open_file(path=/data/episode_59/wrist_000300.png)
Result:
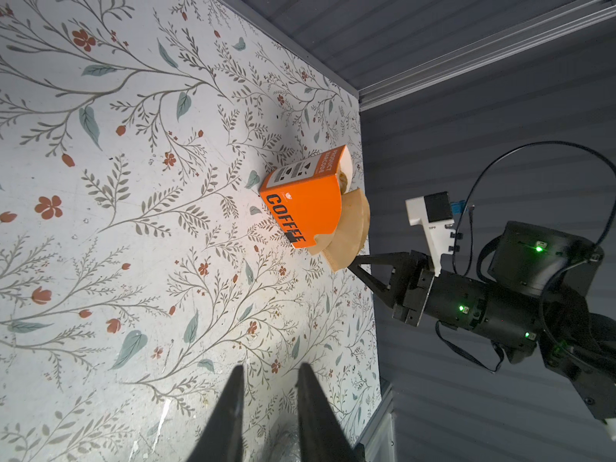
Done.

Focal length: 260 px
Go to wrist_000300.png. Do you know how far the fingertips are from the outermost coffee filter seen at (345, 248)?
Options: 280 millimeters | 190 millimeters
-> 280 millimeters
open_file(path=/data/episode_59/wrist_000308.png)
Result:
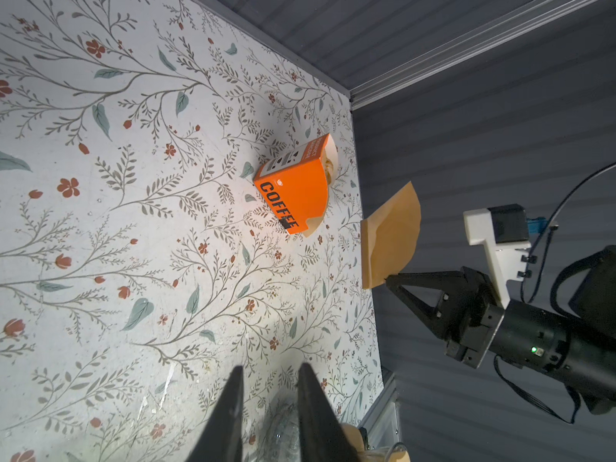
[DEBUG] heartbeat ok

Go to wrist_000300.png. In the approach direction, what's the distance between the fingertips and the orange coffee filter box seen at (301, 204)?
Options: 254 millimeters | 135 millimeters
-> 254 millimeters
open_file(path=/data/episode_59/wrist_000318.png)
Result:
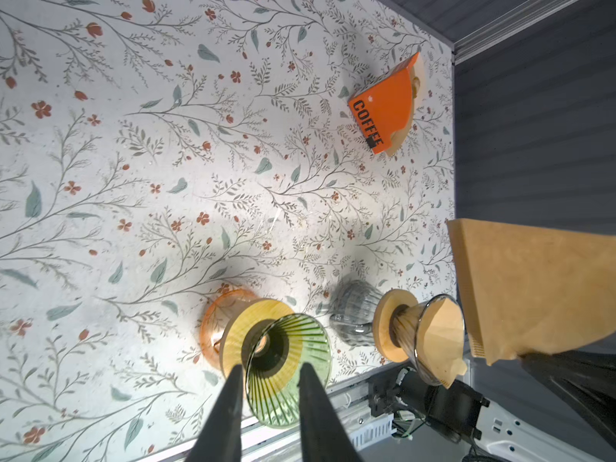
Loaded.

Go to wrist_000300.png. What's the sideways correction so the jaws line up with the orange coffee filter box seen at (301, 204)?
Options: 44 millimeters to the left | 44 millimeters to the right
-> 44 millimeters to the right
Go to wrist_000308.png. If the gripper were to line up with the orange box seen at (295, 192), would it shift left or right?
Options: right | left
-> right
